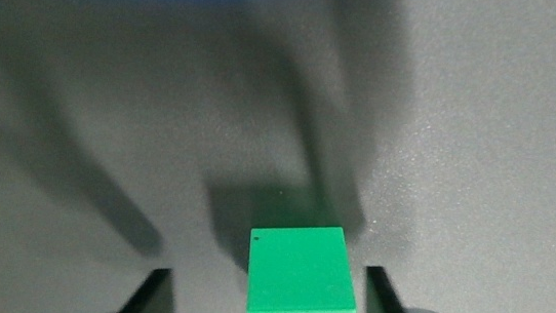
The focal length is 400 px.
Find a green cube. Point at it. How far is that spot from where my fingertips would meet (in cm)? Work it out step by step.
Where the fingertips would meet: pixel (270, 299), depth ≈ 16.4 cm
Green cube: pixel (301, 295), depth ≈ 12.6 cm
Forward = object depth − fingertip depth = 12.6 − 16.4 = -3.8 cm
Right of the fingertips ≈ 1.2 cm
Down from the fingertips ≈ -1.6 cm
Distance = √(forward² + right² + down²) = √((-3.8)² + 1.2² + (-1.6)²) = 4.3 cm
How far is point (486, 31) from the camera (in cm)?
10.5
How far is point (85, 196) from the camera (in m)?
0.134
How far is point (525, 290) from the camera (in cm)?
17.3
